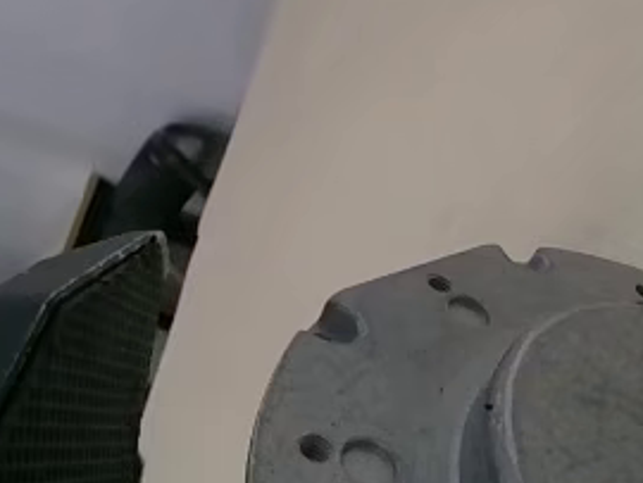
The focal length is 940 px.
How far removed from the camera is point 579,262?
13.0 cm

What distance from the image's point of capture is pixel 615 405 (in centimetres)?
9.5

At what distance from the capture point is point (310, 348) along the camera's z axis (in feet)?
0.34

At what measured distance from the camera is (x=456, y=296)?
0.12m
